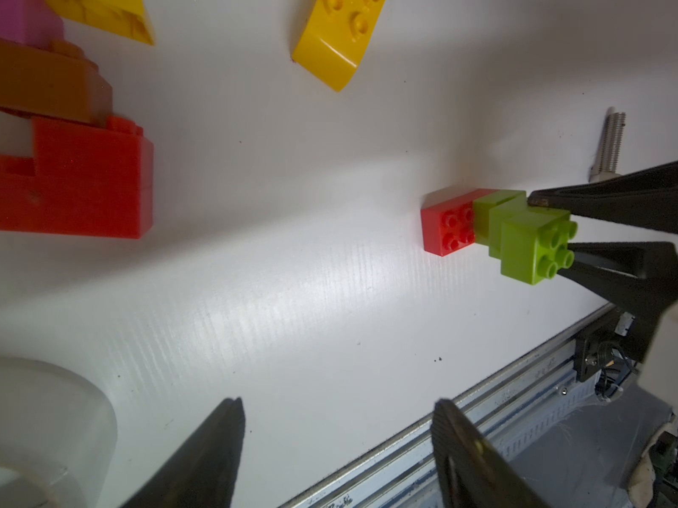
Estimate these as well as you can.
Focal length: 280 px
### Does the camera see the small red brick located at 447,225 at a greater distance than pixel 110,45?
yes

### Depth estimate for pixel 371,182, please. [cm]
18.8 cm

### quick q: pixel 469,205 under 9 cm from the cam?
no

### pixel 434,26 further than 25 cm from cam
no

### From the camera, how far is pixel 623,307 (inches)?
6.3 in

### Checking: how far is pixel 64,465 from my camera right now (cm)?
11.0 cm

